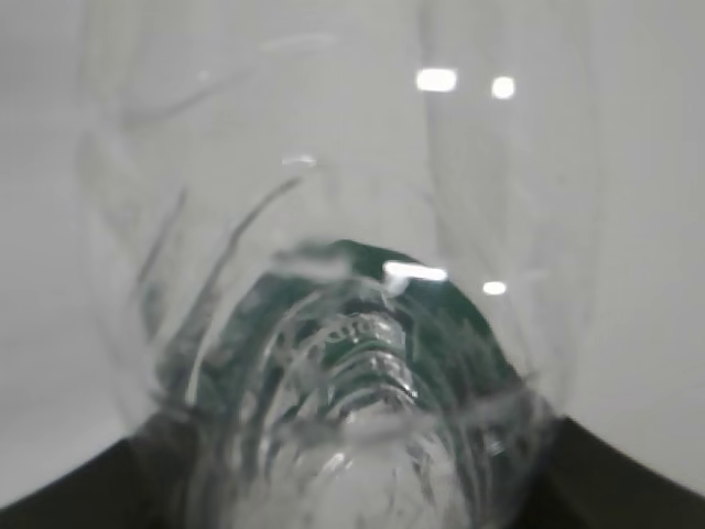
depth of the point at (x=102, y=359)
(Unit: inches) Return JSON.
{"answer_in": 11.0}
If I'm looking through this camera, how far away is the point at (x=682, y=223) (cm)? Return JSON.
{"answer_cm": 34.6}
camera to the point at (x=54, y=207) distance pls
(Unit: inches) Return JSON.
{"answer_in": 10.3}
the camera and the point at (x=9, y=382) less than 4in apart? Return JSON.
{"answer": false}
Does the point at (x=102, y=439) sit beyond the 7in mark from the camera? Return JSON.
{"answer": true}
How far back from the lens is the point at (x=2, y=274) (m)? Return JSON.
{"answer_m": 0.242}
